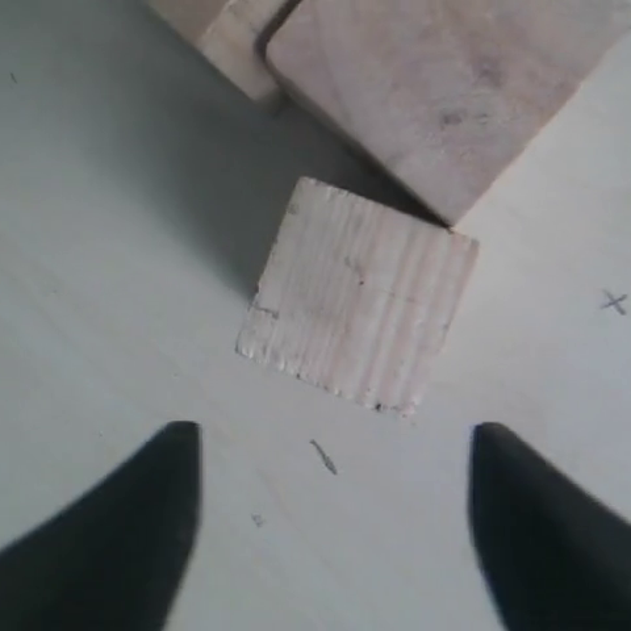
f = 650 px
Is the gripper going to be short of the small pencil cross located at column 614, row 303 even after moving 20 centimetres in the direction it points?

No

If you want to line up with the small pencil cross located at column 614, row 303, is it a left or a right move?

Right

